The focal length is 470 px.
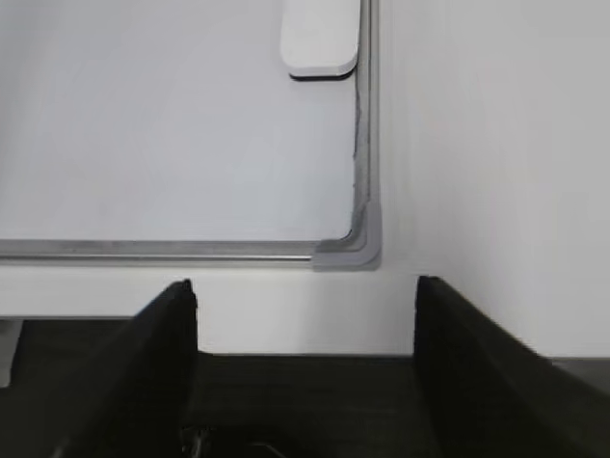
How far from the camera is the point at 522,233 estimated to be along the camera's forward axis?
1.063 feet

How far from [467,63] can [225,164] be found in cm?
21.1

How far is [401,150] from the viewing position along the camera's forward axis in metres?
0.357

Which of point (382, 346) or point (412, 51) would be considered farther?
point (412, 51)

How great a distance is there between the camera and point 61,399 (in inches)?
2.84

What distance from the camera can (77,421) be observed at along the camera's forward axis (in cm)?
6.6

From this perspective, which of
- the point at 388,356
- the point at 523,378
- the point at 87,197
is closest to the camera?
the point at 523,378

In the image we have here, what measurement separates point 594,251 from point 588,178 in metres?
0.053

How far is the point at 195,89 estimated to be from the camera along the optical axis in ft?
1.296

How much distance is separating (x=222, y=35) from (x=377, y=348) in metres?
0.294

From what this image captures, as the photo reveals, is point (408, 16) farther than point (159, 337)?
Yes

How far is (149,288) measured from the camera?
337 mm

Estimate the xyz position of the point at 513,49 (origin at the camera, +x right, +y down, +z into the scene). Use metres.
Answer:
(0.167, -0.144, 0.377)

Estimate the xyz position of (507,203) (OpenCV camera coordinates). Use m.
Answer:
(0.142, -0.018, 0.333)

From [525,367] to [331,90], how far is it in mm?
323

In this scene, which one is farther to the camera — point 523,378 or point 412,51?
point 412,51

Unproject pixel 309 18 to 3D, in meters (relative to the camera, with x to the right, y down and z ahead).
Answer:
(0.004, -0.177, 0.394)

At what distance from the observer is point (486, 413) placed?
0.079 m

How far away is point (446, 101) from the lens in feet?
1.205

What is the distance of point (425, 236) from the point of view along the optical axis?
1.086ft

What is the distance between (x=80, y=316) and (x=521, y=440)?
1.083 ft

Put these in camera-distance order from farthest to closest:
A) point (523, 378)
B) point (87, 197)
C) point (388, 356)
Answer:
point (87, 197)
point (388, 356)
point (523, 378)

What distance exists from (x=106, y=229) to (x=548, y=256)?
313 millimetres
